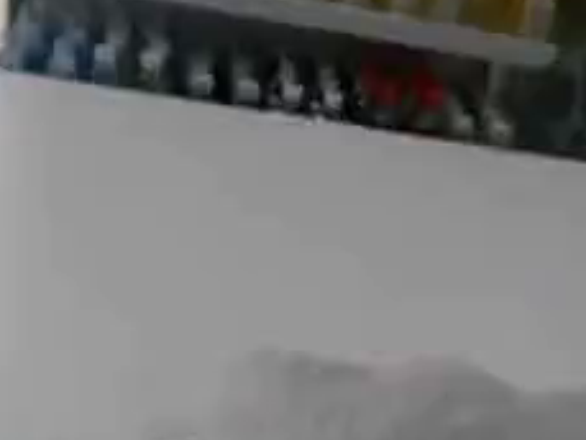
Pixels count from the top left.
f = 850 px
The surface at (x=259, y=200) sits 468 mm from the camera.
The depth at the surface at (x=101, y=182) is 453 mm.
The z-distance from the camera to the surface at (x=203, y=49) is 1497 mm.
The camera is separated from the surface at (x=272, y=131) by 572 mm.
The distance from the camera to the surface at (x=177, y=11) is 1512 mm.
The actual distance between the surface at (x=528, y=354) and the surface at (x=259, y=200) is close to 171 mm.
The straight-line distance between the surface at (x=195, y=34) and the surface at (x=272, y=131) is 990 mm.
